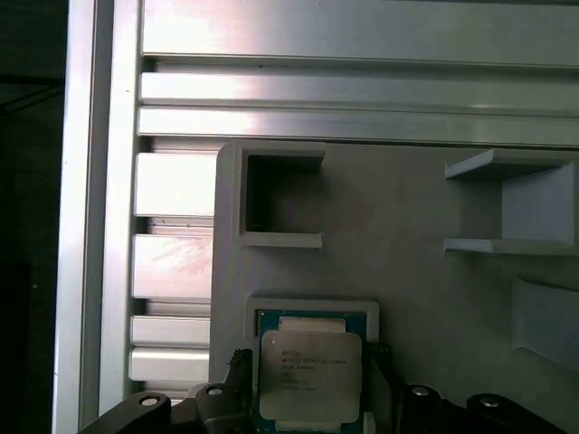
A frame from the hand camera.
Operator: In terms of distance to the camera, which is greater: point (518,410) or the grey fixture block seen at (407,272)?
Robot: the grey fixture block seen at (407,272)
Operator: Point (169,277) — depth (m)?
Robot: 0.175 m
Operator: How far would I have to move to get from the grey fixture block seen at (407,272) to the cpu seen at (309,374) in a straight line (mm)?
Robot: 64 mm
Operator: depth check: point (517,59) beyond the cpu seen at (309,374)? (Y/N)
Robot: Y
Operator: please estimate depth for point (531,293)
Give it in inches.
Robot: 6.2 in
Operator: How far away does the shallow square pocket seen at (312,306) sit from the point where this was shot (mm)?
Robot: 155 mm
